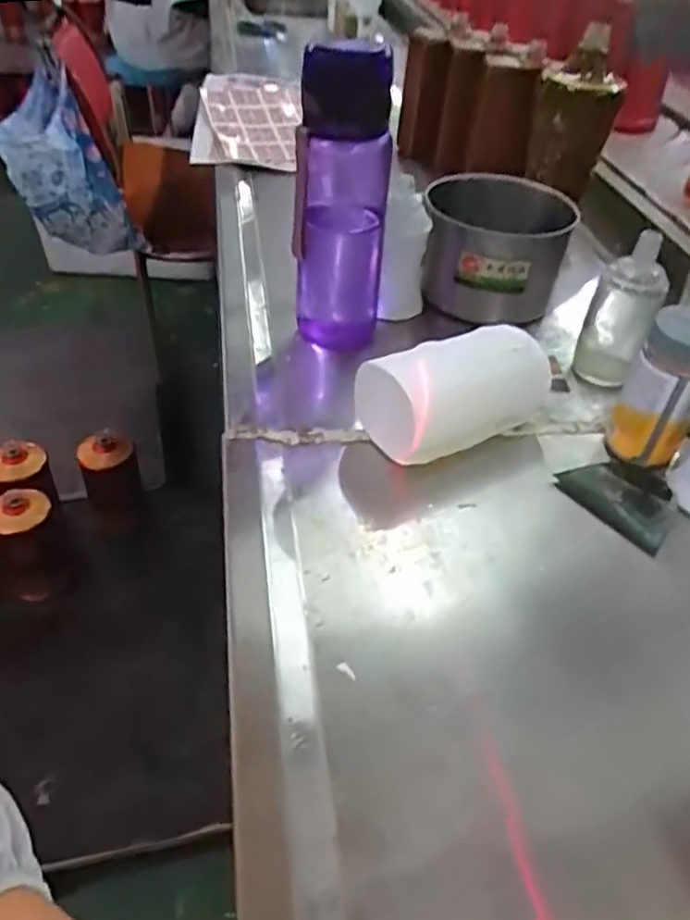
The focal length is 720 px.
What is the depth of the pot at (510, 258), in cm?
68.9
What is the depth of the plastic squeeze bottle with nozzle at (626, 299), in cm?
60.2
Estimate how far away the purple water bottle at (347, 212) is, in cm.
58.5
